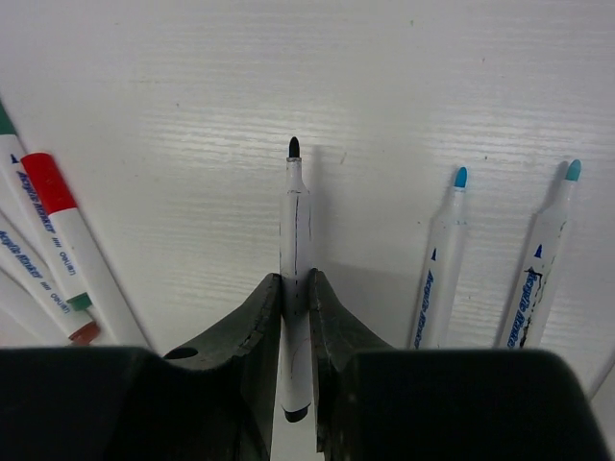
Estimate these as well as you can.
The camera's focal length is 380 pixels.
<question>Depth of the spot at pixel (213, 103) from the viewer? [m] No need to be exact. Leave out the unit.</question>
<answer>0.16</answer>
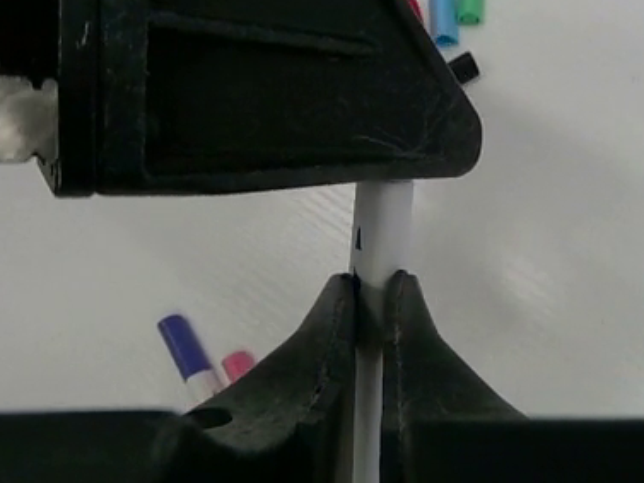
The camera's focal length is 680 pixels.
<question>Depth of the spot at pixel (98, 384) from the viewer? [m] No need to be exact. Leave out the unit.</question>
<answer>0.32</answer>
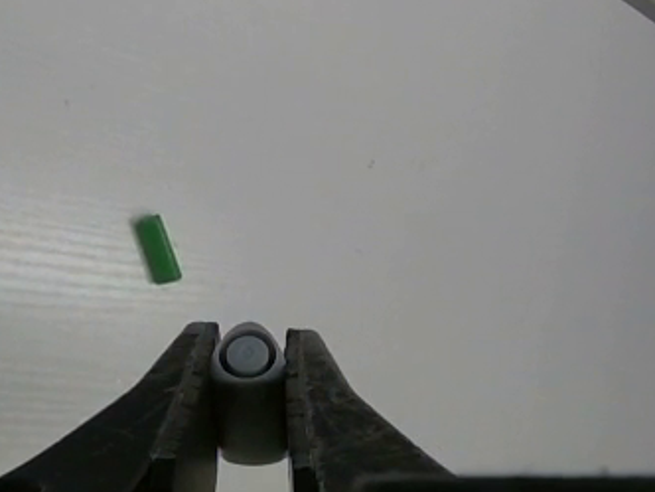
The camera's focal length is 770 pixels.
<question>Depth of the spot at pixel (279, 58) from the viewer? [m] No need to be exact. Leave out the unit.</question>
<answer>0.40</answer>
